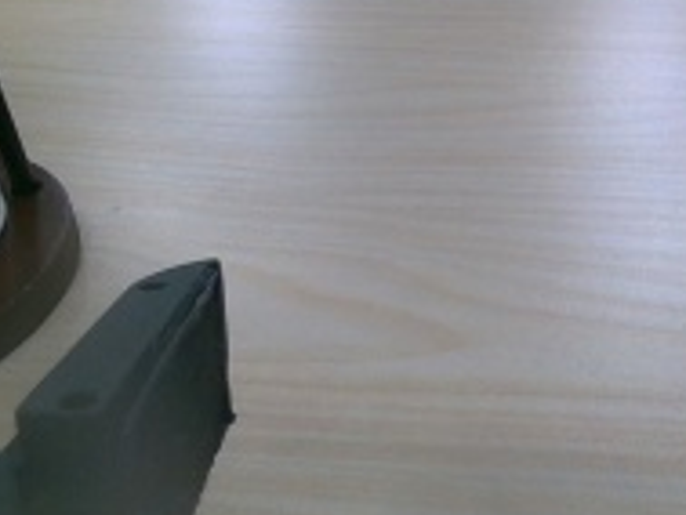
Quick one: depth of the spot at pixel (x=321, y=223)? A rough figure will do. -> about 0.22 m
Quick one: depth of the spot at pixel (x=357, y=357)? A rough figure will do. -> about 0.18 m
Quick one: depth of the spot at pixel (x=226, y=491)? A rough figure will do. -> about 0.15 m
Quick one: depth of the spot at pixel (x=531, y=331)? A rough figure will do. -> about 0.18 m
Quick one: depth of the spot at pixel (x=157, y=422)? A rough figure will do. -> about 0.08 m
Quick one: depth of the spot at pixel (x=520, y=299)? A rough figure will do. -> about 0.19 m
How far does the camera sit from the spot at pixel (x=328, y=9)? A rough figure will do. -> about 0.36 m
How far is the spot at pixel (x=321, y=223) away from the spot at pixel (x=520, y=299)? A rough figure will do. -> about 0.06 m
